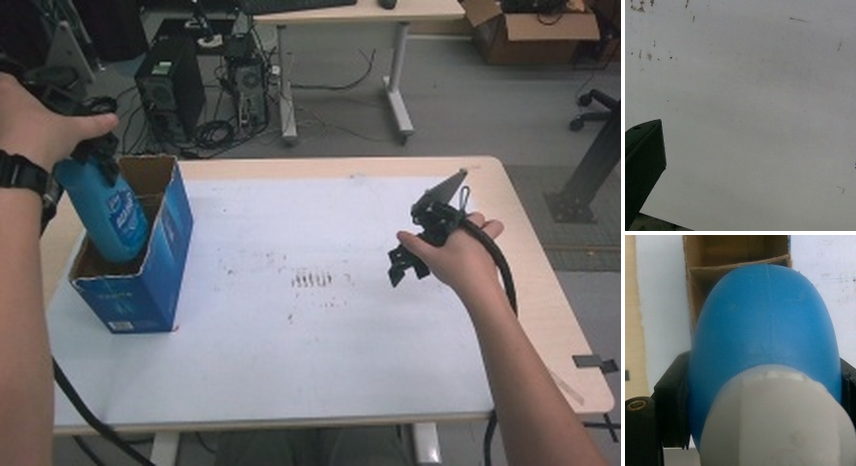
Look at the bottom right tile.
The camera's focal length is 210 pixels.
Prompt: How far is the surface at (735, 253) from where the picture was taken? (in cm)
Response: 34.6

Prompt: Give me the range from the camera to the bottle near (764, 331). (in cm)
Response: 7.3

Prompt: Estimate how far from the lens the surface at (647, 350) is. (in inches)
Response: 14.8

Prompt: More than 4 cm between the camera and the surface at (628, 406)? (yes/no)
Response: yes

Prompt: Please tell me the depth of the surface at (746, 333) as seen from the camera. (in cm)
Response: 7.3

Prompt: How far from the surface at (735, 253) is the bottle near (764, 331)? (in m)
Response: 0.314

